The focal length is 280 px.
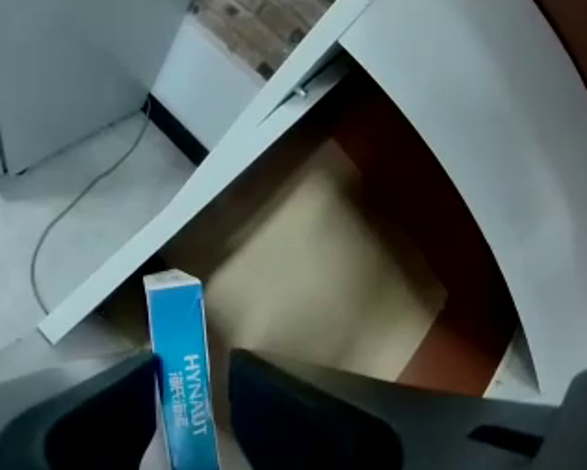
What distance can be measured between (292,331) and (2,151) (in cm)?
68.0

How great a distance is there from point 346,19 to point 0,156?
2.346ft

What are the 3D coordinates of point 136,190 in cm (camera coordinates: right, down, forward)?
(-46.3, -13.5, 74.4)

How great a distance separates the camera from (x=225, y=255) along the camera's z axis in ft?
0.752

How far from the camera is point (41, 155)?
1.707ft

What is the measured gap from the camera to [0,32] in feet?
0.658

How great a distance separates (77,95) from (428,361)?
2.681ft

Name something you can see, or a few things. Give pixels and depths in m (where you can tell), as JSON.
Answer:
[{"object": "open drawer", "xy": [326, 264], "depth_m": 0.276}, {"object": "small blue carton", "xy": [182, 383]}]

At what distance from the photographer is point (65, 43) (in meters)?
0.336

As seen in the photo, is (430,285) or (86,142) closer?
(430,285)

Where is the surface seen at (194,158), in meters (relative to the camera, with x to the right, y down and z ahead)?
(-0.337, -0.271, 0.921)

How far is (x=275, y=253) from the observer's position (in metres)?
0.252

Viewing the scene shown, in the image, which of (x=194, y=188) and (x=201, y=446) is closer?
(x=201, y=446)

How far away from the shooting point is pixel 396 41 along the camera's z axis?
0.368ft

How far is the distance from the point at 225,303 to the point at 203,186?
12.8 cm

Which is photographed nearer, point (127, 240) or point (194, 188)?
point (194, 188)

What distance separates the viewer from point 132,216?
710 mm

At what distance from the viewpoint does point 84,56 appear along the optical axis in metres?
0.408
